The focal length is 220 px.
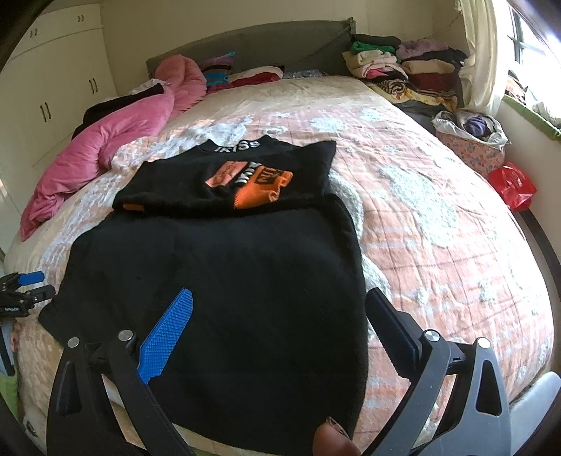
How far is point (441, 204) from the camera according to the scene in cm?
23.2

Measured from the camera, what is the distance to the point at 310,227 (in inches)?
8.83

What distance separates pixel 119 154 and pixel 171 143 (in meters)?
0.220

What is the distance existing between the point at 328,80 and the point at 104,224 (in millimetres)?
1499

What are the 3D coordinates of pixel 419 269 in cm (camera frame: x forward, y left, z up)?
(17.6, -13.8, -3.8)

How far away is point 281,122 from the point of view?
1.757 ft

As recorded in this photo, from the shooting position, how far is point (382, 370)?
122 mm

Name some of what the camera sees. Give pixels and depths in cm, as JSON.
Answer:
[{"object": "bed", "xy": [438, 210], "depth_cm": 22.5}, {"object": "sweater", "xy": [224, 280], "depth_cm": 19.3}]

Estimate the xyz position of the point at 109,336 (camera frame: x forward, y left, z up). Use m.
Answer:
(0.155, 0.181, -0.113)

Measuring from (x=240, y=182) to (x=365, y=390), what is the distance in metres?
0.280

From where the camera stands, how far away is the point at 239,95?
1.086m

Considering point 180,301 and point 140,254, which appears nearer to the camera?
point 180,301

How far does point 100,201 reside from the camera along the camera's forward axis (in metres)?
0.377

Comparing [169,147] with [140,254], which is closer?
[140,254]

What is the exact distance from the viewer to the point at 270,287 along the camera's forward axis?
182 mm

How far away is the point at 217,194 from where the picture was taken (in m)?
0.284

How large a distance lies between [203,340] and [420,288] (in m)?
0.199

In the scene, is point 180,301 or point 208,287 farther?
point 208,287
